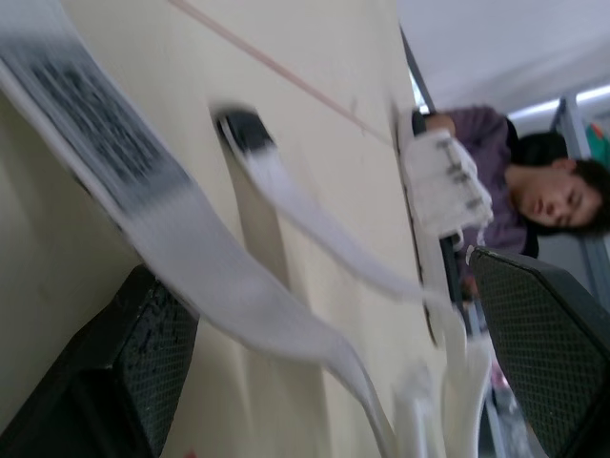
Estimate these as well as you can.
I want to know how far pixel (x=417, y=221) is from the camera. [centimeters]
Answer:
about 36 centimeters
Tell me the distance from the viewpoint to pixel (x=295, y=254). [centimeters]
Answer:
about 13 centimeters
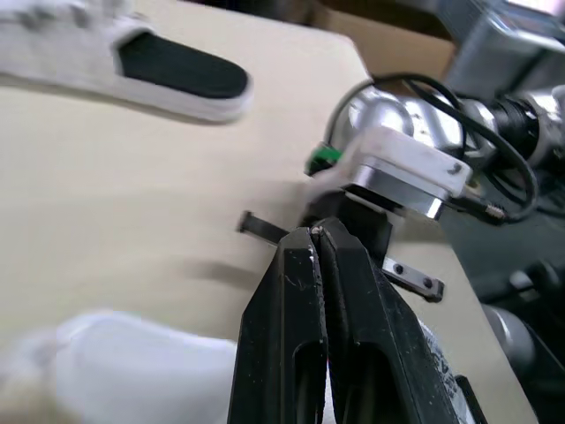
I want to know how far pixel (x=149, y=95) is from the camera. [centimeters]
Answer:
about 30 centimeters
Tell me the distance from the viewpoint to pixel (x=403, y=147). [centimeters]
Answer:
about 15 centimeters
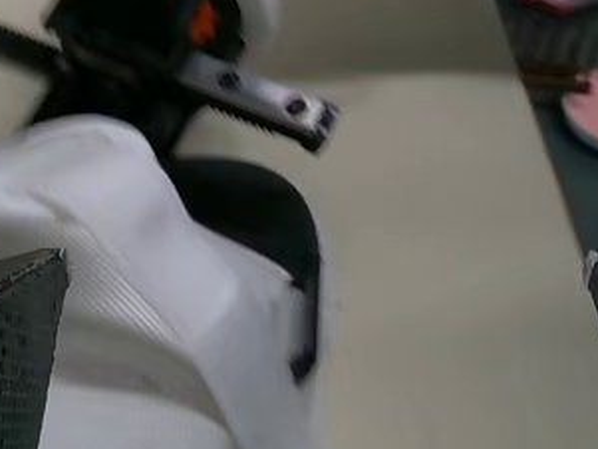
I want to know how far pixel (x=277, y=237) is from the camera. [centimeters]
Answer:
about 22 centimeters
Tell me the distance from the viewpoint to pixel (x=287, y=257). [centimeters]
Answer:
about 21 centimeters
